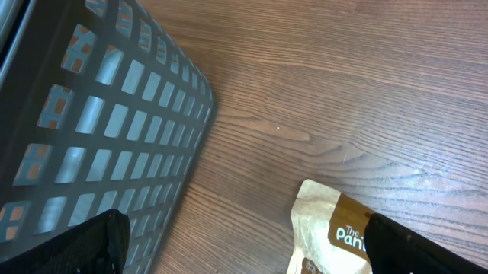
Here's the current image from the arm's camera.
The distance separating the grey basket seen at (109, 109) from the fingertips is 14 centimetres.
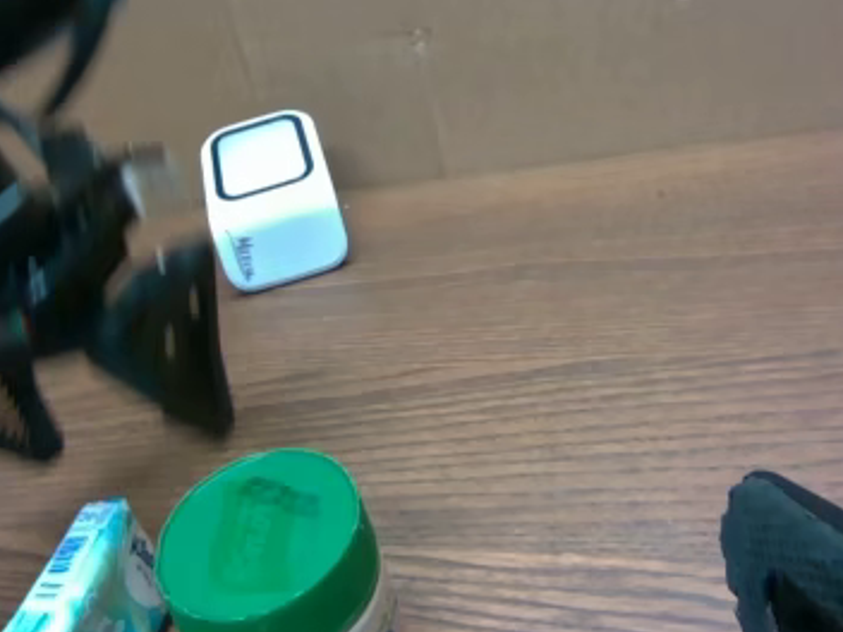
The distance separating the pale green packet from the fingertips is 23 centimetres.
